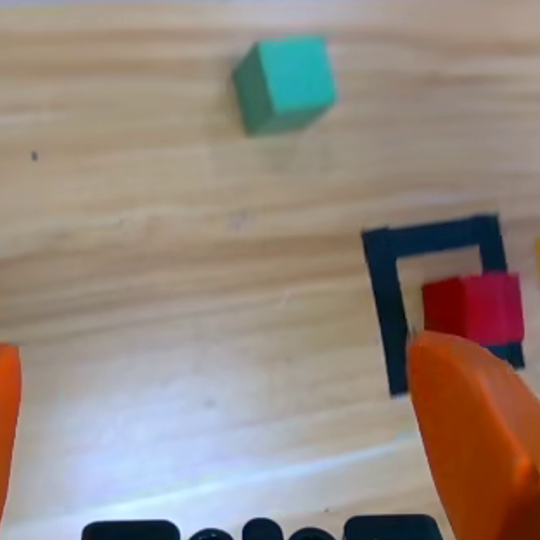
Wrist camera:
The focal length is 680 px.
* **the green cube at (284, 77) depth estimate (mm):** 369
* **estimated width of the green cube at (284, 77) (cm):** 5
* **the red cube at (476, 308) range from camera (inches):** 15
